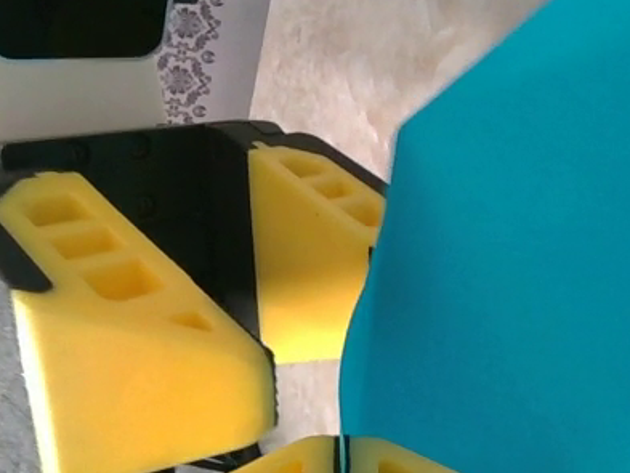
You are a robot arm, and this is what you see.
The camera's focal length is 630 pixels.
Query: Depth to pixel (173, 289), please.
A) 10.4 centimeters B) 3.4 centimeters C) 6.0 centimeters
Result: A
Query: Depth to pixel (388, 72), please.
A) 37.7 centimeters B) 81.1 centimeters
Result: A
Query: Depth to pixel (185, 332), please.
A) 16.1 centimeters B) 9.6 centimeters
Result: B
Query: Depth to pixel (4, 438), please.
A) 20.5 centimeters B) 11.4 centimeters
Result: B
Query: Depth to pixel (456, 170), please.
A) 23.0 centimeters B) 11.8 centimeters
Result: B
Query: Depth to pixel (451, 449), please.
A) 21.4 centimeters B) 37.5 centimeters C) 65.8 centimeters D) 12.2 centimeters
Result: D
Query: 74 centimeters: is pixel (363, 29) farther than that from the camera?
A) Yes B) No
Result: B
